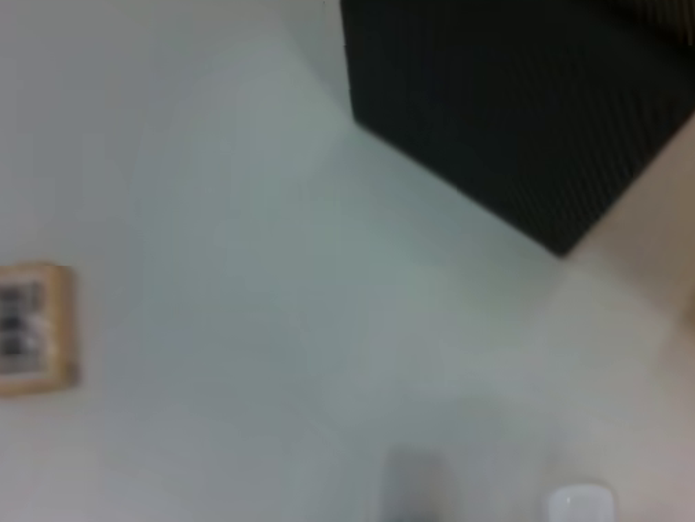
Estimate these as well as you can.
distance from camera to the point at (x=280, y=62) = 23.9 cm
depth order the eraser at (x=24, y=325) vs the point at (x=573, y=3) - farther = the eraser at (x=24, y=325)
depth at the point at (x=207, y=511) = 21.5 cm
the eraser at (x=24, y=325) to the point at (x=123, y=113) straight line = 6.5 cm
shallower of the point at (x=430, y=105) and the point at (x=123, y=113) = the point at (x=430, y=105)
